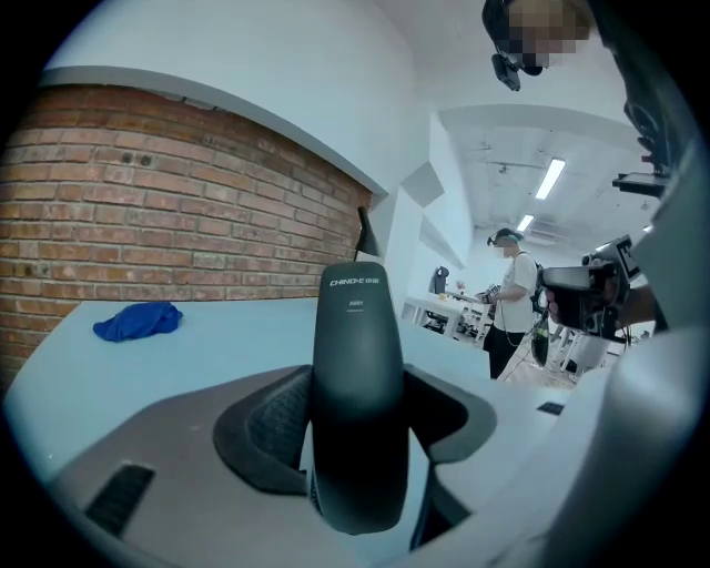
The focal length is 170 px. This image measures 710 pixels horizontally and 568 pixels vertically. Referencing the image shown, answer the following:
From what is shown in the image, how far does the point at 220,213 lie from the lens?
460mm

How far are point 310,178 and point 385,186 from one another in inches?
17.31

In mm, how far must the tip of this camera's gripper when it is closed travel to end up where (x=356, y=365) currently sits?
30

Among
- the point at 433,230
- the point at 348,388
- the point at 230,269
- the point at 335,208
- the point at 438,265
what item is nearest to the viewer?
the point at 348,388

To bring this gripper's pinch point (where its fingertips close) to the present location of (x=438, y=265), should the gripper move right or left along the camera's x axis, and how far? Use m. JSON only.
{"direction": "right", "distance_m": 1.536}

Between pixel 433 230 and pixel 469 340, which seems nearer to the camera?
pixel 433 230

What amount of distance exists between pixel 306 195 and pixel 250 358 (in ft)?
2.222

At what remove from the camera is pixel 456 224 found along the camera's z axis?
245.0 cm

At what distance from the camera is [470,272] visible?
189.48 inches

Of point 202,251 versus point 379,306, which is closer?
point 379,306

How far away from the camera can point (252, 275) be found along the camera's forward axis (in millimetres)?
605

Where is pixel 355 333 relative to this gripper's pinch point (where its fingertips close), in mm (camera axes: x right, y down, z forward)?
(-8, -25, -19)

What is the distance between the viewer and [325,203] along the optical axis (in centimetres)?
77.7

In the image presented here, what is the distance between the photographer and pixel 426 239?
205.5cm

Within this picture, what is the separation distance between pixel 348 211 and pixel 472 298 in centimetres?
298.1

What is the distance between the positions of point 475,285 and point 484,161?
3.785 meters

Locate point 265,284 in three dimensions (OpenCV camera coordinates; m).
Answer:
(-0.373, 0.005, 0.655)

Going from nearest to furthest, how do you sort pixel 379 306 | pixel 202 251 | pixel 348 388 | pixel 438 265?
pixel 348 388, pixel 379 306, pixel 202 251, pixel 438 265

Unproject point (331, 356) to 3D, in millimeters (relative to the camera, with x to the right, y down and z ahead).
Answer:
(-13, 40, 87)

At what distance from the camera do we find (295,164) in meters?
0.605

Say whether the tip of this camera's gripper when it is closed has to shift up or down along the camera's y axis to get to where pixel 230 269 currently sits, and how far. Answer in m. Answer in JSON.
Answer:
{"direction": "up", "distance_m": 0.107}

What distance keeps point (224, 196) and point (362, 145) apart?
2.099ft

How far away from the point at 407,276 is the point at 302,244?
82.2cm

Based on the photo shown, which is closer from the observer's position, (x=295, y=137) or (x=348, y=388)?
(x=348, y=388)

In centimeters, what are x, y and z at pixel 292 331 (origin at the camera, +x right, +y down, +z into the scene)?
(-18.9, 14.4, 47.9)

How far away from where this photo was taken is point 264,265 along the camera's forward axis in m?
0.634

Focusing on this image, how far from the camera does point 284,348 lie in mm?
383
